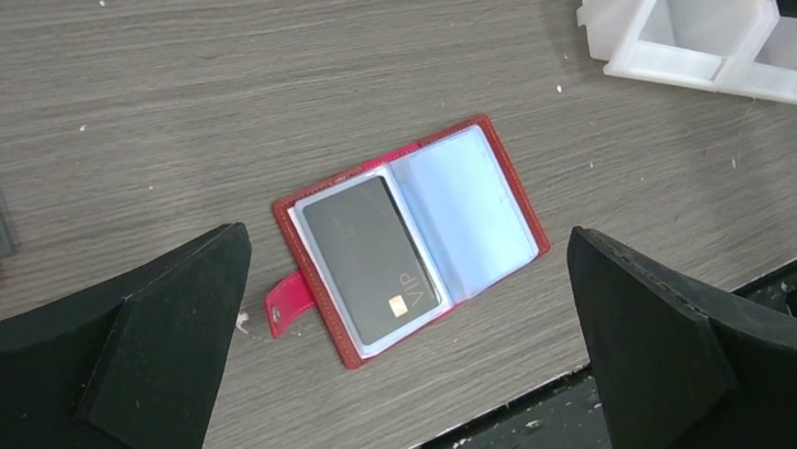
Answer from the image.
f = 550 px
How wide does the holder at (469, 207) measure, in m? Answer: About 0.102 m.
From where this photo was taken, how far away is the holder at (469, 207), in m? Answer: That's 0.350 m.
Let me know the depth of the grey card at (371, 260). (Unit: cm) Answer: Close to 31.8 cm.
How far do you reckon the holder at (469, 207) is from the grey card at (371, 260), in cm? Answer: Estimated: 7.3 cm.
